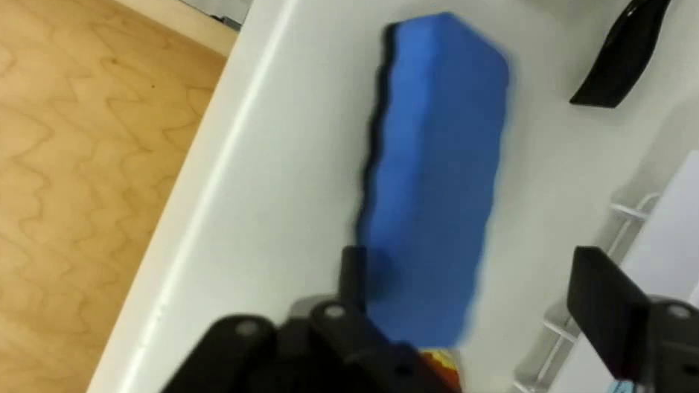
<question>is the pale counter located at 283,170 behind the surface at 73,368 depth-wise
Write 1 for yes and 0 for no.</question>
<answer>0</answer>
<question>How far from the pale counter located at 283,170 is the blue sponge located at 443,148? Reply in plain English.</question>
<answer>Straight-line distance, the blue sponge located at 443,148 to the pale counter located at 283,170: 57 millimeters.</answer>
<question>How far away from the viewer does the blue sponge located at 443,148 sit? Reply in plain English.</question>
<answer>Along the camera's viewing axis, the blue sponge located at 443,148 is 189 millimeters out.</answer>
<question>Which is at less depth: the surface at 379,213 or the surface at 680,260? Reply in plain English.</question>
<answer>Of the surface at 379,213 and the surface at 680,260, the lower depth value goes to the surface at 379,213.</answer>
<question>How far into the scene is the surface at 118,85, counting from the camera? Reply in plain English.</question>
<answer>The distance between the lens and the surface at 118,85 is 316 millimeters.</answer>
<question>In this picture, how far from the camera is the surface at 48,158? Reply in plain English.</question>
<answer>Along the camera's viewing axis, the surface at 48,158 is 310 millimeters out.</answer>
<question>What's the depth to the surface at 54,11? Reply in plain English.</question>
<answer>In camera coordinates, the surface at 54,11 has a depth of 293 millimeters.</answer>
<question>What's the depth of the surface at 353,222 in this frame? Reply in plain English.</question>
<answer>The surface at 353,222 lies at roughly 219 millimeters from the camera.</answer>
